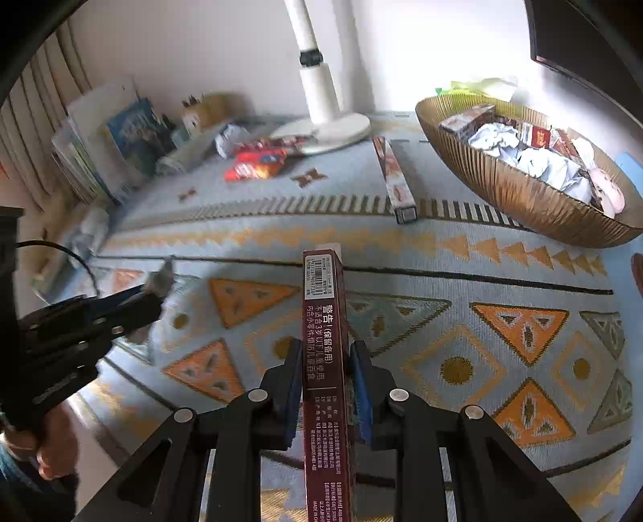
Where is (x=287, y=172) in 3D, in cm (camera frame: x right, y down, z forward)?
(-4.1, -13.0, 27.3)

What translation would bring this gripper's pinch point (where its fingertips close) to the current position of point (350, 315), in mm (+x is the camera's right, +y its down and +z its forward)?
(16, -16, 21)

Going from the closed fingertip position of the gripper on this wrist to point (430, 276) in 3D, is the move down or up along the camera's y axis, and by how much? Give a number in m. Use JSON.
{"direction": "up", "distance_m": 0.040}

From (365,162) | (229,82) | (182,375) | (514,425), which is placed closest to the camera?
(514,425)

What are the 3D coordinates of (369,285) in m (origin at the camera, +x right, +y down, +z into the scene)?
(0.030, 0.002, 0.160)

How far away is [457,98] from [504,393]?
0.348 meters

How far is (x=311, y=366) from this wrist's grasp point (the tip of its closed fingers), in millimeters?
29

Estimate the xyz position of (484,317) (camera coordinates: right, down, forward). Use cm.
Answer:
(9.9, 2.1, 12.9)

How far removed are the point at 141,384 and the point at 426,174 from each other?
32.5 cm

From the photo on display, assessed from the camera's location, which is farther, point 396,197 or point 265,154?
point 265,154

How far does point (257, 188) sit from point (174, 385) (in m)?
0.222

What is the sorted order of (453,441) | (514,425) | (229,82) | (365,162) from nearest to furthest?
(453,441), (514,425), (365,162), (229,82)

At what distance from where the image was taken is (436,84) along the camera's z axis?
30.7cm

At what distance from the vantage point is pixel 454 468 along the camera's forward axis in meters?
0.054

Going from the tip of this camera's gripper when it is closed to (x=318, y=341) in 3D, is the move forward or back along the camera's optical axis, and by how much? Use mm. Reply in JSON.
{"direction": "back", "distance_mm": 22}

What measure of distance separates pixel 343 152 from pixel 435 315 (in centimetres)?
23.5

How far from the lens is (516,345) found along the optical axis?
112 millimetres

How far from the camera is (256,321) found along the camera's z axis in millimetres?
161

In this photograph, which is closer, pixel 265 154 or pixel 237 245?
pixel 237 245

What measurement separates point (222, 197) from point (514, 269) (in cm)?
30.8

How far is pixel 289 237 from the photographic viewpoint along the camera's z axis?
20.3cm

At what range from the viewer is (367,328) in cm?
14.3

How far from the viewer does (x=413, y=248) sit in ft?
0.559

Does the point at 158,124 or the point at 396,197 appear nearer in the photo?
the point at 396,197

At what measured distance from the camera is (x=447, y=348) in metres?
0.124

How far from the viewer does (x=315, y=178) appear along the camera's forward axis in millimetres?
251

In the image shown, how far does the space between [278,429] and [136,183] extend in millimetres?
658
